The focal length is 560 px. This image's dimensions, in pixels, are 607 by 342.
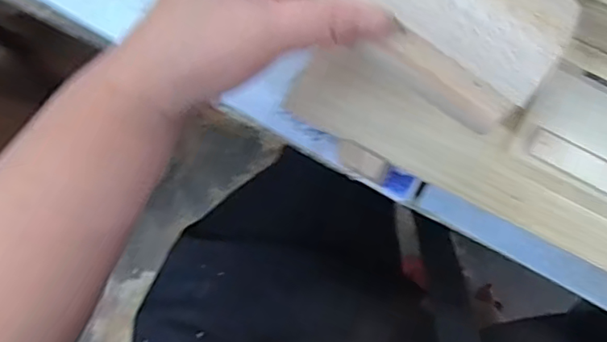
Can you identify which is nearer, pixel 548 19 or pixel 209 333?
pixel 548 19

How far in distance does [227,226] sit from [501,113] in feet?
1.05

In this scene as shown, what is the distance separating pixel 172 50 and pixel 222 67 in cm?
2.0

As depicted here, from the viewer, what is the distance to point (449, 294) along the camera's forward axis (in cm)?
35.2

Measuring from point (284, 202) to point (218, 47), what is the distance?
0.912 ft

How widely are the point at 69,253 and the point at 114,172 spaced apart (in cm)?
4.0

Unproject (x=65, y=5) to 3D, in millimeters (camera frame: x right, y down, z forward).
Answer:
(-153, -111, 409)

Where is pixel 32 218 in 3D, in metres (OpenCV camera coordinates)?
(-0.102, 0.018, 0.245)

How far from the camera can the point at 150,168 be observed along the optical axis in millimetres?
263

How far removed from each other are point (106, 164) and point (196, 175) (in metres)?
0.88

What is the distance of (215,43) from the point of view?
0.23 meters

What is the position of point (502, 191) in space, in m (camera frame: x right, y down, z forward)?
(0.112, 0.012, 0.299)

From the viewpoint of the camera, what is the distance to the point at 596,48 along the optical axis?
0.29 metres

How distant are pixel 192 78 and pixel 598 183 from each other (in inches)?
8.50

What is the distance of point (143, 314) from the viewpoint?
49.8cm

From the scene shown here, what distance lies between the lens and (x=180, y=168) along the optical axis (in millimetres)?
1110

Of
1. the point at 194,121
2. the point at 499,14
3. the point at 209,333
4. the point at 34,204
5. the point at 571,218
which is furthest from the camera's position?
the point at 194,121

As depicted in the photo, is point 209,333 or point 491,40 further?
point 209,333

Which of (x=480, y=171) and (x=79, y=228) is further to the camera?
(x=480, y=171)

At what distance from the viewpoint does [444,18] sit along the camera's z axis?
222mm

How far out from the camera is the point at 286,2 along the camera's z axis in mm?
228

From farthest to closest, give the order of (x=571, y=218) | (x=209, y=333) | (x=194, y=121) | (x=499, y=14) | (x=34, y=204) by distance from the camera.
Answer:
(x=194, y=121)
(x=209, y=333)
(x=571, y=218)
(x=34, y=204)
(x=499, y=14)

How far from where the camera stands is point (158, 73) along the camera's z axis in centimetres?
23.9
